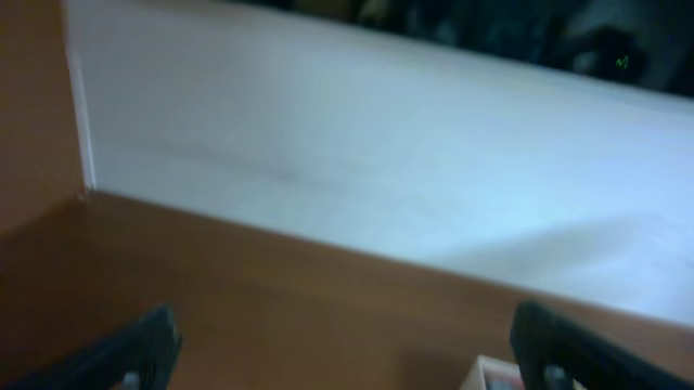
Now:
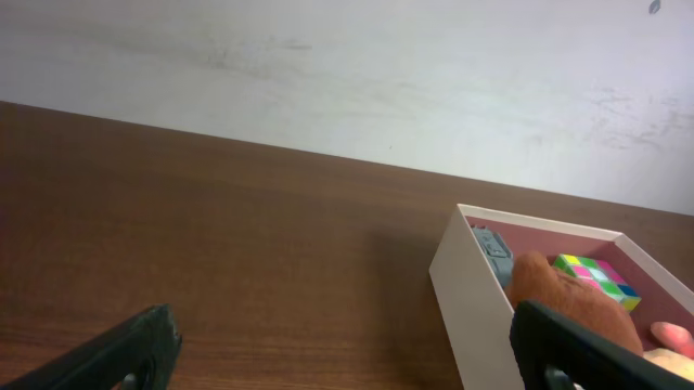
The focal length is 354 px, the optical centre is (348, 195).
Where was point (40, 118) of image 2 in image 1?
[155, 213]
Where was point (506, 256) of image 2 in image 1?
out of view
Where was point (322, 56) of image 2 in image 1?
[380, 177]
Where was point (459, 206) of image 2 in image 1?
[479, 360]
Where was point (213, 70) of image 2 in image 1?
[287, 183]
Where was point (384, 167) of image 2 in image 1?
[430, 271]
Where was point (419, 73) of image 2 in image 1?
[467, 195]
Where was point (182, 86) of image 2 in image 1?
[262, 193]
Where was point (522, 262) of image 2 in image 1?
out of view
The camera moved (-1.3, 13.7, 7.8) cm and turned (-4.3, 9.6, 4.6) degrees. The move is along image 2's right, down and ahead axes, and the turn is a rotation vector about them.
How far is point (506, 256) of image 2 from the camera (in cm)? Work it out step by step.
Same point in image 1: out of view, so can't triangulate
Estimated depth ~ 33.2 cm
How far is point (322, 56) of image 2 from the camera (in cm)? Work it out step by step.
Same point in image 1: (380, 177)
Lens distortion: small
Without the rotation = (380, 177) rotated by (4.3, -9.6, -4.6) degrees = (318, 150)
Parallax in y = 150 - 56 = 94 px
Pixels from centre = 150 - 195 = -45 px
Depth = (focal length * move down - pixels from centre * move ahead) / parallax = (354 * 13.7 - (-45) * 7.8) / 94 = (4849.8 - (-351)) / 94 = 5200.8 / 94 = 55.3 cm
